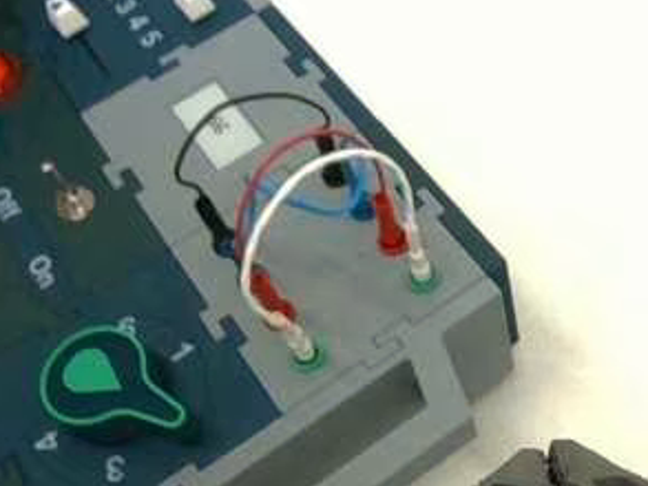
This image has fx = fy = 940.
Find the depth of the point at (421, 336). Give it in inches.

Its depth is about 14.5 in.

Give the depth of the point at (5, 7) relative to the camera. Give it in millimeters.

Depth: 537 mm.

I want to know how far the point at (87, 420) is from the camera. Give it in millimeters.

I'd estimate 368 mm.

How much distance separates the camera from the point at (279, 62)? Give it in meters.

Approximately 0.465 m.

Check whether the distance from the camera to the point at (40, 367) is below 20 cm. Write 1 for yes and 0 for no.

0

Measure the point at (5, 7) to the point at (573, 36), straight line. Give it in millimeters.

Somewhere around 309 mm.

